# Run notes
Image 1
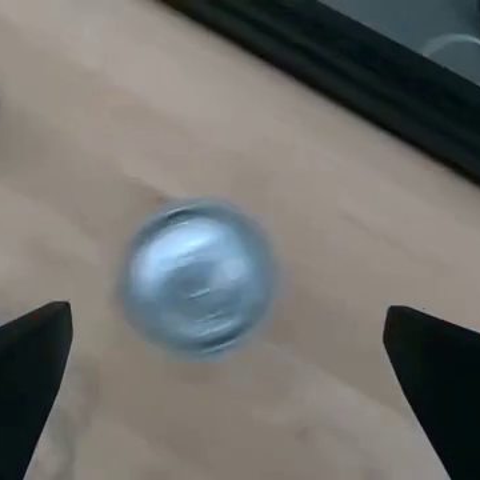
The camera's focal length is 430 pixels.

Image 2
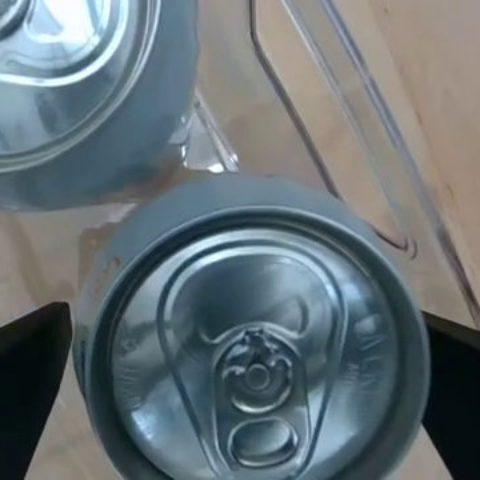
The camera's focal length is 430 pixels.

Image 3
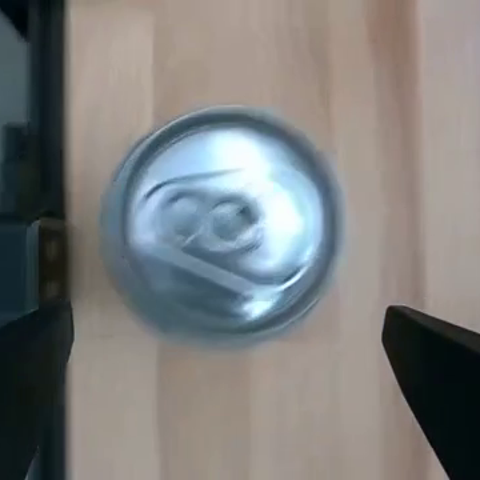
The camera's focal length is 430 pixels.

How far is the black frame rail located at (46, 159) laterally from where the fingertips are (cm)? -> Something like 8.3 centimeters to the left.
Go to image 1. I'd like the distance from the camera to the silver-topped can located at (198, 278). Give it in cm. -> Roughly 16.2 centimeters from the viewpoint.
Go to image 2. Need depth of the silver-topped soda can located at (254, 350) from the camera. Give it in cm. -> The silver-topped soda can located at (254, 350) sits about 7.4 centimeters away.
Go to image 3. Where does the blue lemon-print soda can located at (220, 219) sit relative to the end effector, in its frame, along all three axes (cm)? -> Travel 0.4 centimeters to the left, 2.5 centimeters up and 0.1 centimeters forward.
